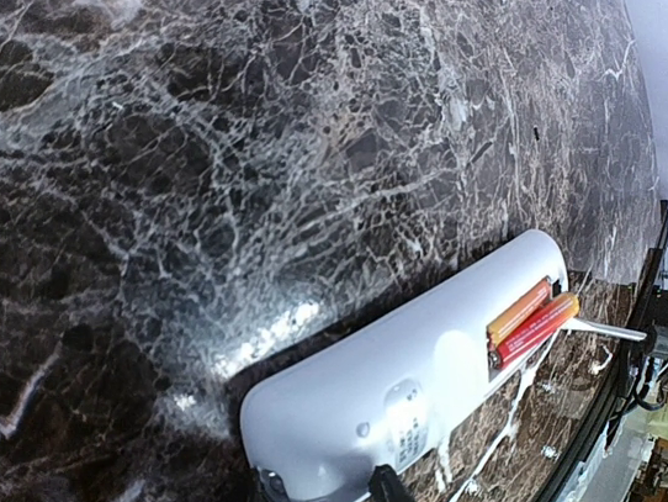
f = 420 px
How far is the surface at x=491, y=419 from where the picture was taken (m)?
around 0.169 m

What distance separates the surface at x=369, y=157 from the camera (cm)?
around 11.3 cm

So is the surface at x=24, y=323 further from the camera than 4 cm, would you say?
yes

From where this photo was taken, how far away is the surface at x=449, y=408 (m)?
around 0.109 m

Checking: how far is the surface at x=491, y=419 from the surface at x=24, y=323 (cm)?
around 17.7 cm

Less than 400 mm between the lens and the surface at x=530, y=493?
yes

